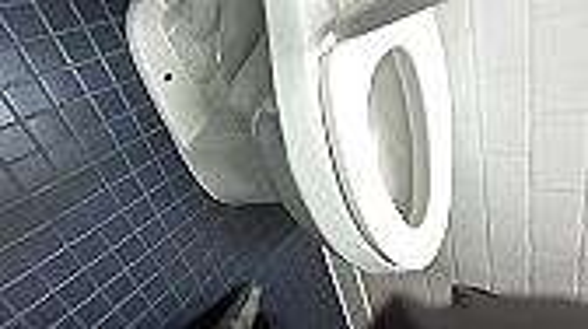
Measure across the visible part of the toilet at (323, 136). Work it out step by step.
True size ≈ 54.2 cm
Opposite edges: (173, 136), (449, 136)
Apparent size = 449 − 173 = 276 px
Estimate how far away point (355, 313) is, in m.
1.198
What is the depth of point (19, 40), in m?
0.493
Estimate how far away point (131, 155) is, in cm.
62.4
